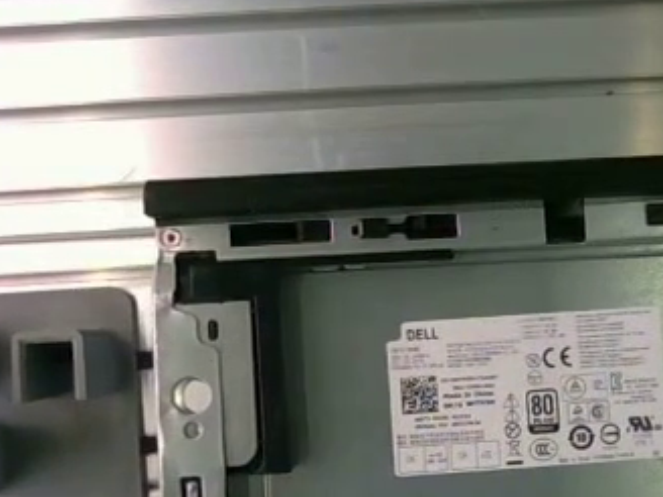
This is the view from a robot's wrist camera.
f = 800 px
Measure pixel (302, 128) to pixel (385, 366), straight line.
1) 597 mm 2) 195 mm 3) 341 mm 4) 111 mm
2
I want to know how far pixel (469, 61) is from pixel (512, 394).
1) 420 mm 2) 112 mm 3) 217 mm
3
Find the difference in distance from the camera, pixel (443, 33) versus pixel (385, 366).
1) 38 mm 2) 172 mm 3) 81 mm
2
